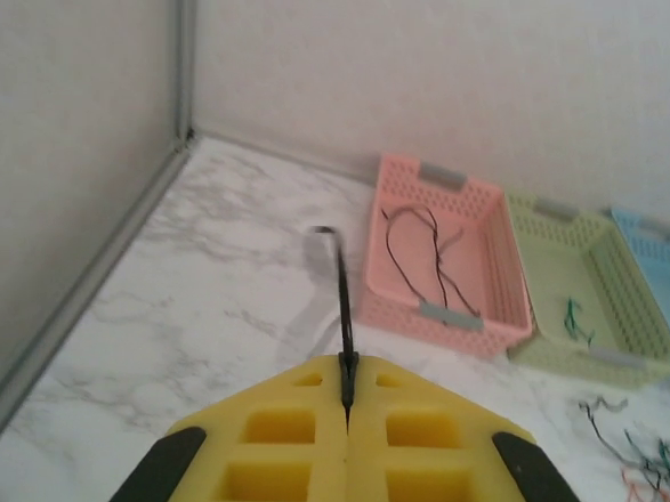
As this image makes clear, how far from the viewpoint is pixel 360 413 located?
0.071 metres

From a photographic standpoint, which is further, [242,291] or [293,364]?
[242,291]

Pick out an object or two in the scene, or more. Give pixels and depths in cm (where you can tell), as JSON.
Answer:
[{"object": "marble table", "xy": [210, 281], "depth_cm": 56.1}, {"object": "thin black wire", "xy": [344, 304]}]

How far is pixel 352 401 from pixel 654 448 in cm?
66.4

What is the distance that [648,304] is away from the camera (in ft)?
2.044

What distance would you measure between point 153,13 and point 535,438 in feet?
2.370

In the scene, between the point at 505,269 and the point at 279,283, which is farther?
the point at 505,269

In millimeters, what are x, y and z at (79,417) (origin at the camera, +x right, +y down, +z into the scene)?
(-240, 156, 421)

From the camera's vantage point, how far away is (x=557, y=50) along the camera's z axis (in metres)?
0.600

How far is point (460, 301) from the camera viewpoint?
0.635 m

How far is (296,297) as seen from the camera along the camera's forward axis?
22.71 inches

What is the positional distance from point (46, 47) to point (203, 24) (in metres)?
0.310

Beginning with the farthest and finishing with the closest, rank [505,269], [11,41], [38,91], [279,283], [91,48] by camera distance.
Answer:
[505,269] → [279,283] → [91,48] → [38,91] → [11,41]

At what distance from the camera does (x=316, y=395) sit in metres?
0.076

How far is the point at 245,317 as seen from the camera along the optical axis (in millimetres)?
538

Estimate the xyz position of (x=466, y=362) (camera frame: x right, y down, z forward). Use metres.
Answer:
(0.170, 0.144, 0.573)

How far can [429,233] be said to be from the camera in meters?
0.721

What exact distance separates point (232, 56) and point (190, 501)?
0.733 metres
